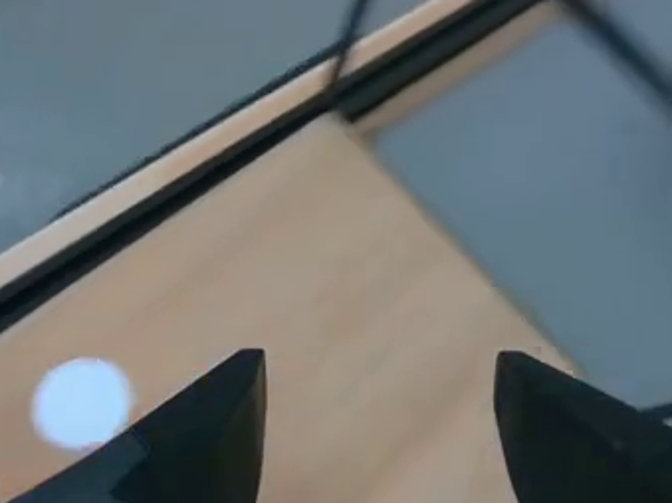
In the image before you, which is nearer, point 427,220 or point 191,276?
point 191,276

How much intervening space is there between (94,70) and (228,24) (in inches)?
12.24

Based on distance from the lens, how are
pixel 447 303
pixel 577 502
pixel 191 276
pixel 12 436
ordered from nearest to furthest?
pixel 577 502 → pixel 12 436 → pixel 191 276 → pixel 447 303

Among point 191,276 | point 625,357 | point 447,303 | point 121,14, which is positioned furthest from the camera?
point 121,14

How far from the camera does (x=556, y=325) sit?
348mm

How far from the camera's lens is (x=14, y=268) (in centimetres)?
28.8

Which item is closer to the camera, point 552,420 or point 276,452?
point 552,420

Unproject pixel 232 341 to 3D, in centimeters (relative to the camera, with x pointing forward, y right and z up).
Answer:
(26.3, -4.2, -3.7)

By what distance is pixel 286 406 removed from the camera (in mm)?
257

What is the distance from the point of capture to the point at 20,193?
1.19 meters

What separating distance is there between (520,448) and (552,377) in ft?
0.04

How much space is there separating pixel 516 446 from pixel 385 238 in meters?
0.20

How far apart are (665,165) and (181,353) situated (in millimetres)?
324

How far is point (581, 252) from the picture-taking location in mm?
370

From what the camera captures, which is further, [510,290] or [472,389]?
[510,290]

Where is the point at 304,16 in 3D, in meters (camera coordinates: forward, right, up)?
(1.476, -0.073, 0.537)

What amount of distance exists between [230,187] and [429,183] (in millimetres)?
126

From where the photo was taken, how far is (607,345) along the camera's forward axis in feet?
1.15

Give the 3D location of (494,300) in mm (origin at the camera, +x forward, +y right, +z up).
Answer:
(295, 73, -22)

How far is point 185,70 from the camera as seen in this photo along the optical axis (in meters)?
1.36

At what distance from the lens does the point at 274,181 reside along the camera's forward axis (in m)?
0.29

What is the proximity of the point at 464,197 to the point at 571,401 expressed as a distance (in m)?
0.29

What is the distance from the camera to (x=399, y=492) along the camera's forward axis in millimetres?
254
